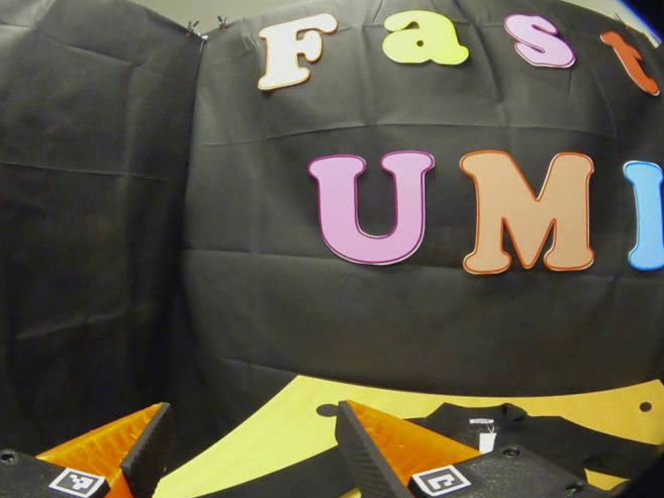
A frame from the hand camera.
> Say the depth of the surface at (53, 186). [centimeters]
46.7 cm
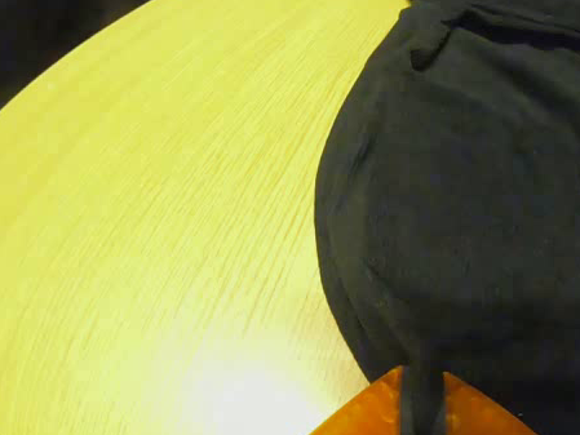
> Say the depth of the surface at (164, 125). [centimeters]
23.7 cm
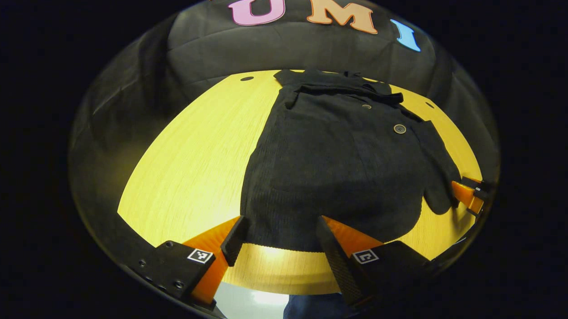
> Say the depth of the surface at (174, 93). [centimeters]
53.6 cm
